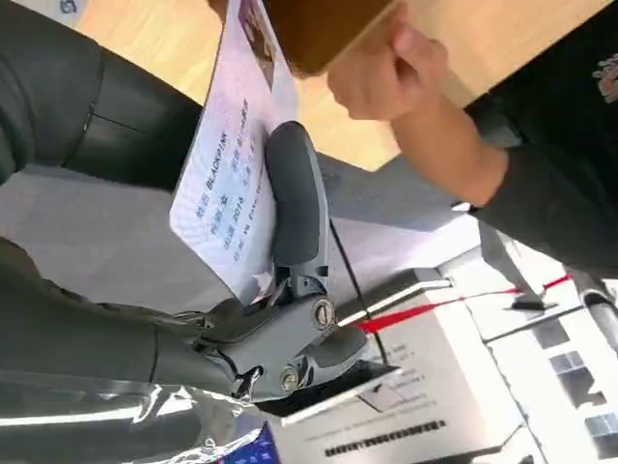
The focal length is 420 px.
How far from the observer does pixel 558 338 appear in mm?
4846

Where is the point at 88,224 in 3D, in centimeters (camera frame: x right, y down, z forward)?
(-96.3, -3.2, 175.5)

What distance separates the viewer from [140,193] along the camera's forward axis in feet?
5.70

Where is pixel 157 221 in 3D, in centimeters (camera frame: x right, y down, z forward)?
(-74.2, -5.0, 200.1)

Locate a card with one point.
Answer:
(229, 184)

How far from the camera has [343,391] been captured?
37.56 inches

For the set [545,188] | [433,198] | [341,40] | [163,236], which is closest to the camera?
[341,40]

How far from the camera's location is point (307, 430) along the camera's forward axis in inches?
211.05

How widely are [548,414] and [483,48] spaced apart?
5.45 m

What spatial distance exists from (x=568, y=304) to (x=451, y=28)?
5217 millimetres

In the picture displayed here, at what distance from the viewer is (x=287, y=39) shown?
20.9cm

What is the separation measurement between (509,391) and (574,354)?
31.58 inches

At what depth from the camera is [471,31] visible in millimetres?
441

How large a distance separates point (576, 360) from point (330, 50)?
219.95 inches

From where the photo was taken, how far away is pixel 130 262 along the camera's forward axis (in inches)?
88.73

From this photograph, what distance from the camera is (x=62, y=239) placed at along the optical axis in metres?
1.76

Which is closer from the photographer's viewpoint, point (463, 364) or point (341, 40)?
point (341, 40)

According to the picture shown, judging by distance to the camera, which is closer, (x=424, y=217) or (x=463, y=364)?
(x=424, y=217)
